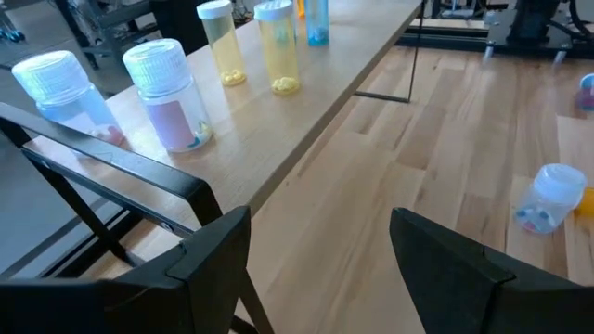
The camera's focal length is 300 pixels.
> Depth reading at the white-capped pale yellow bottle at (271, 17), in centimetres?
20.1cm
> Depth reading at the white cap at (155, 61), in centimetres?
16.4cm
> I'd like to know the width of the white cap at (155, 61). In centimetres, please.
3.2cm
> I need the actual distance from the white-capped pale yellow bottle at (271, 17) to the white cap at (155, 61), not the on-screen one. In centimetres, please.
8.3cm
